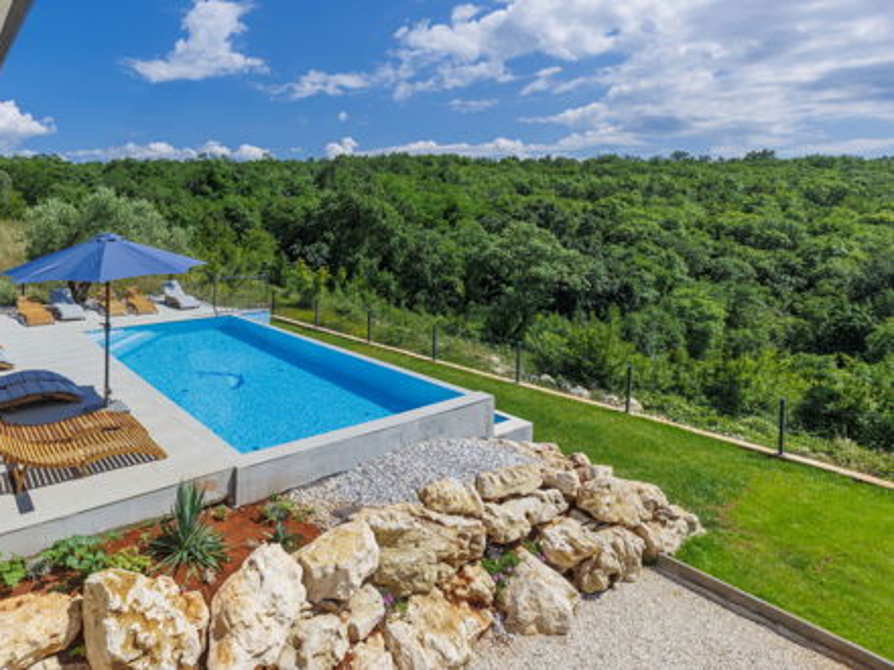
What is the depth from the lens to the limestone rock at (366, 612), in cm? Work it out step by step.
Edge pixels: (365, 584), (365, 638)
True size across the view ≈ 37.8 cm
Size in pixels = 638 − 584 = 54 px
Focal length ≈ 580 px
Distance = focal length × true size ÷ size in pixels = 580 × 37.8 ÷ 54 = 406.0 cm
